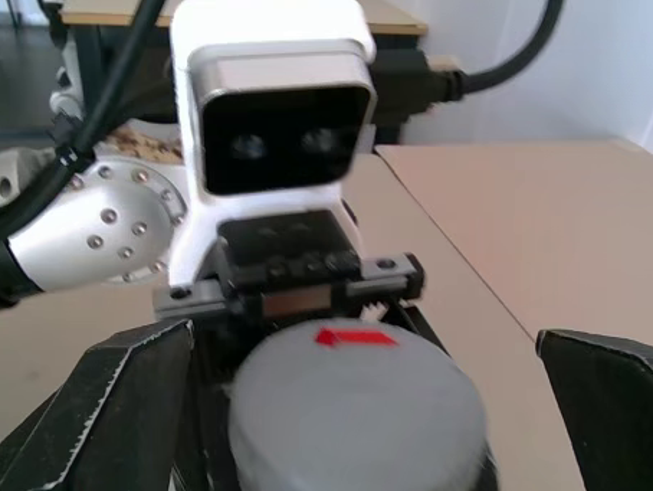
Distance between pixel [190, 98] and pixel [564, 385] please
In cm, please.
9.9
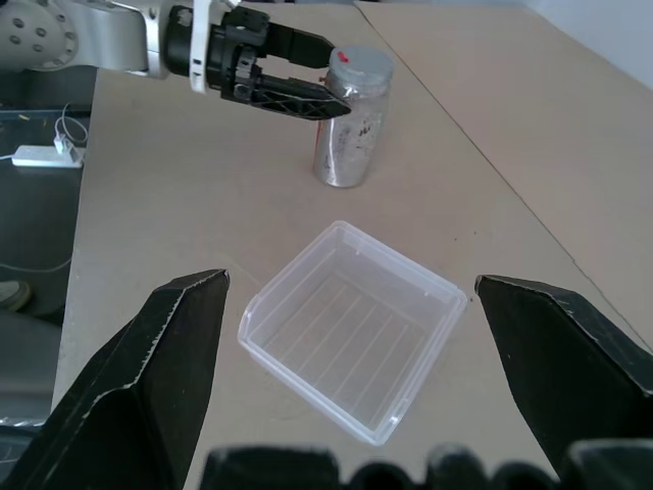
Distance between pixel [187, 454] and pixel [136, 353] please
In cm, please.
2.4
